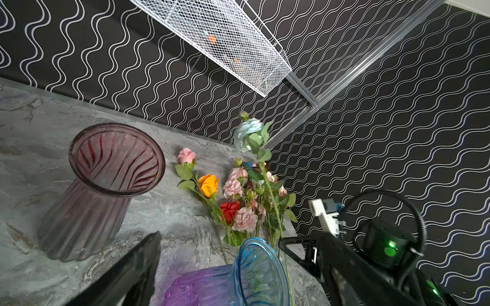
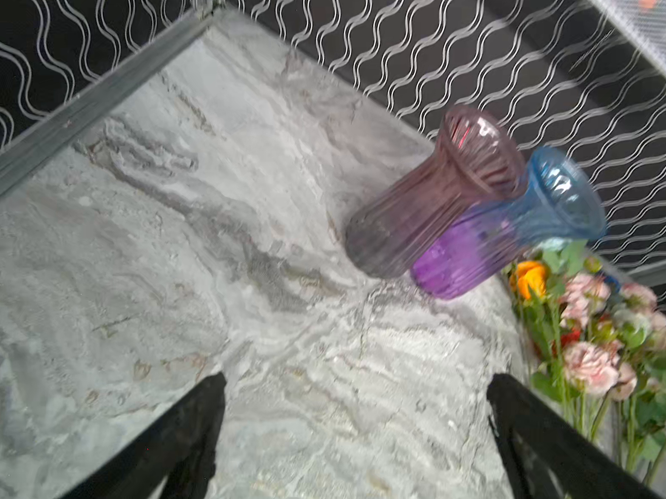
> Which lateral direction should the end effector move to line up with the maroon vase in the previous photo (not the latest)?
Left
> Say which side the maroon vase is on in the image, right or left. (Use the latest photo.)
Right
